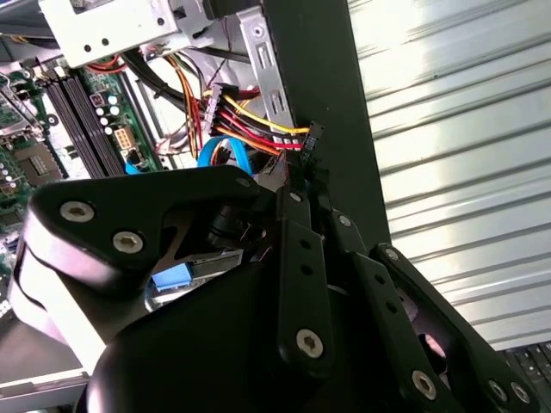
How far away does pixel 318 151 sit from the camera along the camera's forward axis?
17.6 centimetres

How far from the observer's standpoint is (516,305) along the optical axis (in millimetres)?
424

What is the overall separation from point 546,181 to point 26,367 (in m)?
0.528

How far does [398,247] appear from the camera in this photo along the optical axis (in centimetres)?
39.7

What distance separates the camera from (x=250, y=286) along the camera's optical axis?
0.269 feet

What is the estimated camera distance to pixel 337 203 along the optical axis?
0.618 feet

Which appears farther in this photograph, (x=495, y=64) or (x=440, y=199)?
(x=440, y=199)

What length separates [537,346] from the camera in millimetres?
542

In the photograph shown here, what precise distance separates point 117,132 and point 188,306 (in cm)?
30.3

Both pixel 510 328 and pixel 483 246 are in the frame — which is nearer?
pixel 483 246

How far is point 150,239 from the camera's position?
7.4 centimetres

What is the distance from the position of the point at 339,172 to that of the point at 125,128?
0.238m

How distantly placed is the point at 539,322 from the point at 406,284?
0.458m

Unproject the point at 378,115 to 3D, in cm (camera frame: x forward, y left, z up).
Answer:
(33.7, -10.3, 8.8)

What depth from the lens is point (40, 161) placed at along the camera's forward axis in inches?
13.92

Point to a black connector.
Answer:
(314, 132)

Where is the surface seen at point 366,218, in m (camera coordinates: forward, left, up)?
(0.192, -0.052, -0.008)

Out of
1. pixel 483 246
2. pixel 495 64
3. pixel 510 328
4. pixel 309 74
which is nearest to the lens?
pixel 309 74
